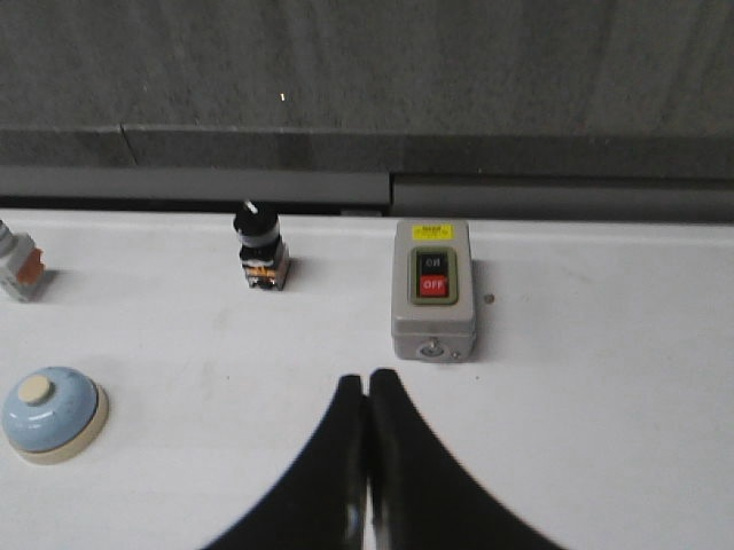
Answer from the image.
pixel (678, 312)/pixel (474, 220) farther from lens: pixel (474, 220)
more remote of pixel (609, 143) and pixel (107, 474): pixel (609, 143)
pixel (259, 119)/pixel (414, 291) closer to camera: pixel (414, 291)
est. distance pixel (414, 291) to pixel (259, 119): 20.1 cm
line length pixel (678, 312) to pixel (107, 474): 42.1 cm
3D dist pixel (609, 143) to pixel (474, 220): 12.9 cm
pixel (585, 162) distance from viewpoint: 44.9 cm
